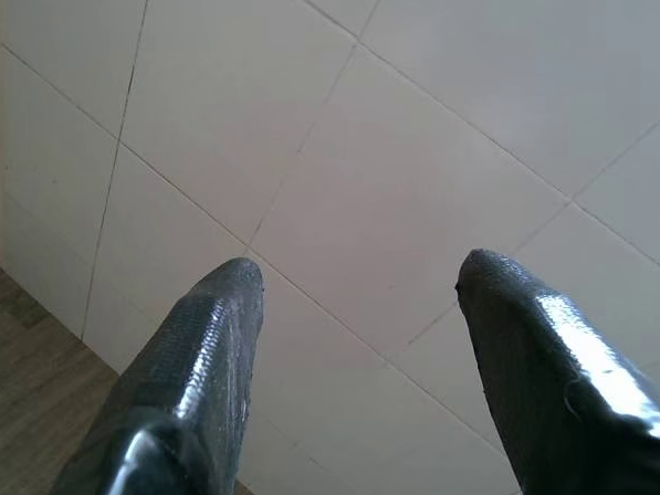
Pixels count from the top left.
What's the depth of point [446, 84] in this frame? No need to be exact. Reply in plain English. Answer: Approximately 13 inches.
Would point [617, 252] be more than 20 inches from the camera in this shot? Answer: Nope
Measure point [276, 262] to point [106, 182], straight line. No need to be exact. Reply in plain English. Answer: ~10 inches
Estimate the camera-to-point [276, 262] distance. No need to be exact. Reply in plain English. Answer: Looks like 20 inches.
